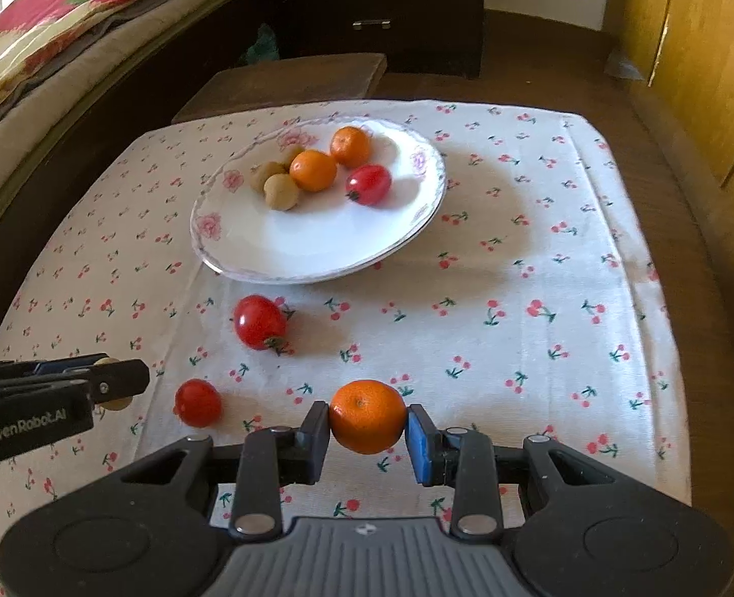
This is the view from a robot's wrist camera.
The large tomato located at (259,322): less than 0.1 metres from camera? (yes/no)
no
How far are pixel (153,50) and the small tomato located at (368,185) from each other?
0.574 metres
depth from camera for the orange located at (368,417)
0.132 metres
Please compute the straight-line distance between the large tomato located at (259,322) and the floral plate located at (311,256).
0.066 metres
Next, the distance between the orange located at (368,417) and the smaller tomato located at (197,403).
0.109 metres
Give me the direct distance from pixel (306,38) to pixel (597,273).
0.968 metres
Estimate the true distance between pixel (657,319) and pixel (453,12).
0.886 metres
